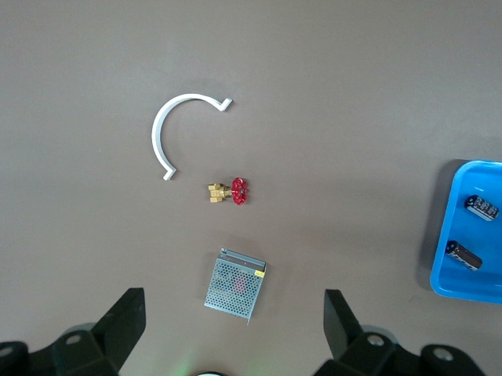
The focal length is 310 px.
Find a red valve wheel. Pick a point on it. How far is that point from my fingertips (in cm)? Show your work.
Where the fingertips would meet: at (234, 306), depth ≈ 16.4 cm
Red valve wheel: at (239, 187), depth ≈ 56.3 cm
Forward = object depth - fingertip depth = 56.3 - 16.4 = 39.9 cm
Right of the fingertips ≈ -1.5 cm
Down from the fingertips ≈ -6.9 cm
Distance = √(forward² + right² + down²) = √(39.9² + (-1.5)² + (-6.9)²) = 40.5 cm
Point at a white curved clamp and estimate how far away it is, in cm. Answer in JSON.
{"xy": [161, 117], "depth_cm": 57.9}
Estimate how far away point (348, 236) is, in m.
0.604
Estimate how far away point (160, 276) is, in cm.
66.0
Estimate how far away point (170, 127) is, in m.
0.598
